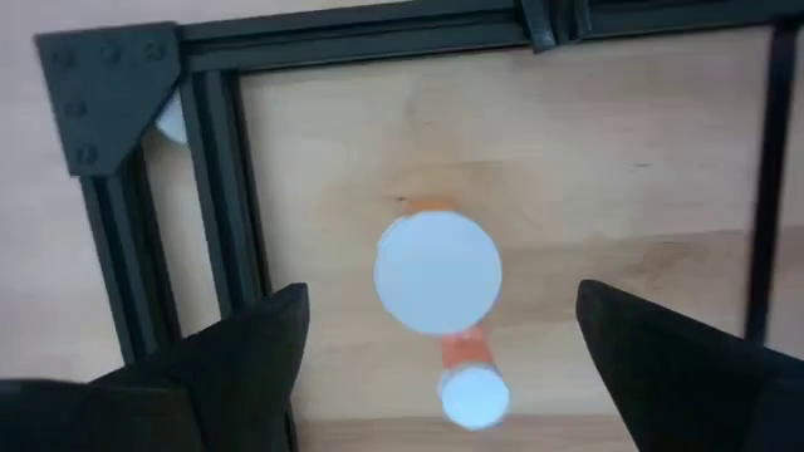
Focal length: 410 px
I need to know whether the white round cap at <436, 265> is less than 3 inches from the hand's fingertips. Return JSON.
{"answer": true}

